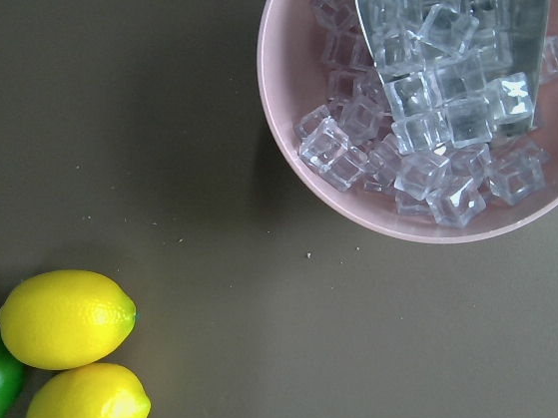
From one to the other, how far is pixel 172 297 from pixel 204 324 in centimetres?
3.2

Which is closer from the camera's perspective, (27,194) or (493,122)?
(493,122)

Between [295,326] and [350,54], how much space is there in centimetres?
20.3

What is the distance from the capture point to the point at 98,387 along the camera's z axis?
1.029 ft

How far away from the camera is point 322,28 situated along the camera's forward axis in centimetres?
30.4

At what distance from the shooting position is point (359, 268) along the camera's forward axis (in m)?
0.35

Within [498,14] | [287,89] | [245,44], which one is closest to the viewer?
[498,14]

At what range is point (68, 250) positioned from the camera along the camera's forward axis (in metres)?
0.36

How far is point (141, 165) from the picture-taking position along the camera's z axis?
357mm

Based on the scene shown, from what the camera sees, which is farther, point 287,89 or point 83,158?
point 83,158

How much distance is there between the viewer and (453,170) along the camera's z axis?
267 millimetres

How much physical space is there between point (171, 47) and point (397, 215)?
0.695 ft

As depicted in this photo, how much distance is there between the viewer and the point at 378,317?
1.147 feet

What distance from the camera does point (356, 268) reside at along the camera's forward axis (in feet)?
1.15

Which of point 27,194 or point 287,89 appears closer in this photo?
point 287,89

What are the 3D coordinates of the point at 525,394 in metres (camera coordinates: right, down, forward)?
(0.185, 0.140, 0.344)

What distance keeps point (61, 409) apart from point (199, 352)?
0.324 feet

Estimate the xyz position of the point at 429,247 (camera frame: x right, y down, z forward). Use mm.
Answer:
(113, 29, 345)

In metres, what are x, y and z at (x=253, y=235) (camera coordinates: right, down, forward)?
(-0.020, 0.021, 0.353)

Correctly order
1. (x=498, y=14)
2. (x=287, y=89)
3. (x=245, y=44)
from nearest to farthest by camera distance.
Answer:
1. (x=498, y=14)
2. (x=287, y=89)
3. (x=245, y=44)

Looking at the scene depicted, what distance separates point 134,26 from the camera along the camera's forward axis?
0.35 meters

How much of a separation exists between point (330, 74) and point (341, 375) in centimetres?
22.5

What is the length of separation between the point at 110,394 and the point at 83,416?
0.02m
